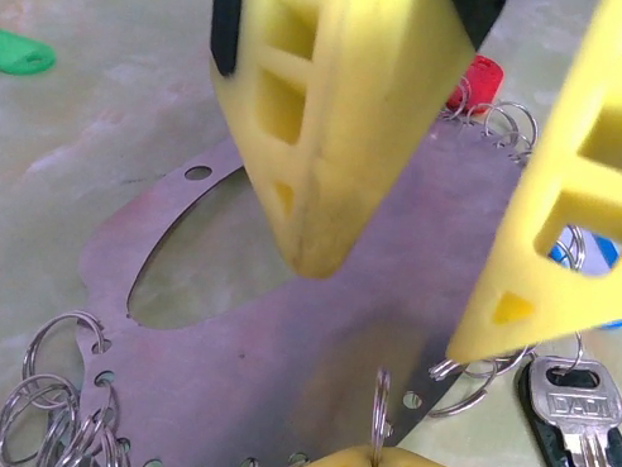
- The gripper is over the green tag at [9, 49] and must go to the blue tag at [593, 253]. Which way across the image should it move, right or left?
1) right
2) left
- 1
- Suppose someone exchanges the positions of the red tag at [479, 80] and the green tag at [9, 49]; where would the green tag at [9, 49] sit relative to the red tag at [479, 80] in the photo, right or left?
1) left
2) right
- 2
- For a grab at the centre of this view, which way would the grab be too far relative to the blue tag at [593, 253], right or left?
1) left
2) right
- 1
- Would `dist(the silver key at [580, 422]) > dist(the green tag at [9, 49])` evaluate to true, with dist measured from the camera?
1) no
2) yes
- 1
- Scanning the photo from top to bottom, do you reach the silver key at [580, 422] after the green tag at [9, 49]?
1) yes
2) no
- 1
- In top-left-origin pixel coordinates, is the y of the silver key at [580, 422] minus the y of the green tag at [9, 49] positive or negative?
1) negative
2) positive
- 2
